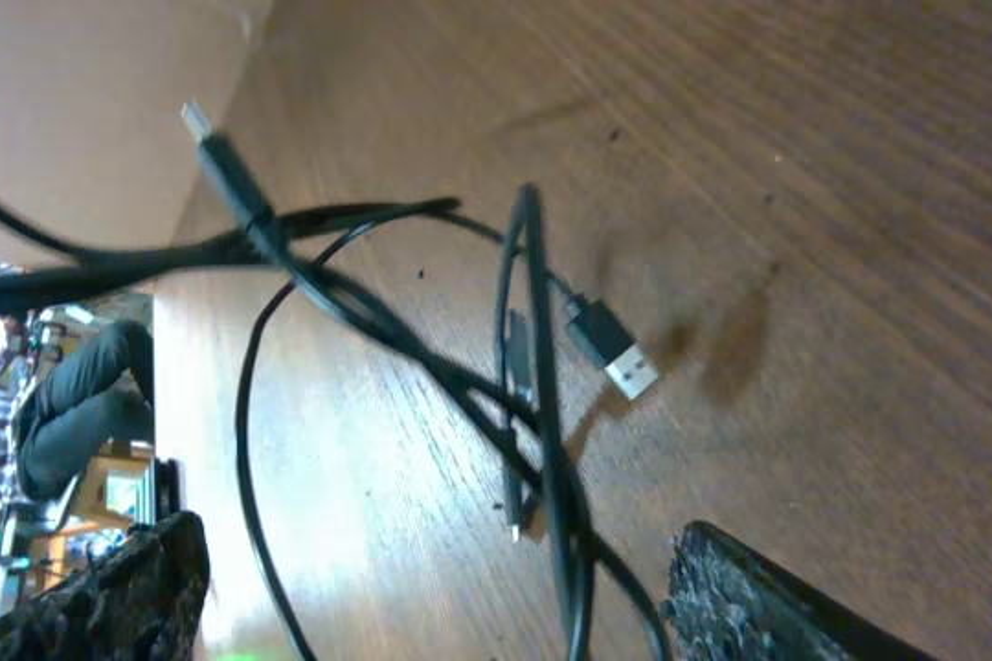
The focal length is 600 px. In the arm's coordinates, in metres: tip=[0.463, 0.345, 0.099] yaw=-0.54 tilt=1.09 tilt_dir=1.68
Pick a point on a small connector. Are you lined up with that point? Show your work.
Small connector: at (601, 336)
Going straight down, the gripper lands at: (745, 551)
Offset right in the image ≈ -0.032 m
Offset up in the image ≈ 0.066 m
Image right, in the arm's axes = (cos(yaw), sin(yaw)) = (cos(-0.54), sin(-0.54)) = (0.858, -0.514)
Image up, in the arm's axes = (-sin(yaw), cos(yaw)) = (0.514, 0.858)
Move = offset right × image right + offset up × image up = -0.032 × (0.858, -0.514) + 0.066 × (0.514, 0.858) = (0.006, 0.073) m
Goal = tip + move = (0.463, 0.345) + (0.006, 0.073) = (0.469, 0.418) m
Distance to move = √(0.006² + 0.073²) = 0.073 m
Lined up (within 0.02 m)? 0.073 ≥ 0.02, so no
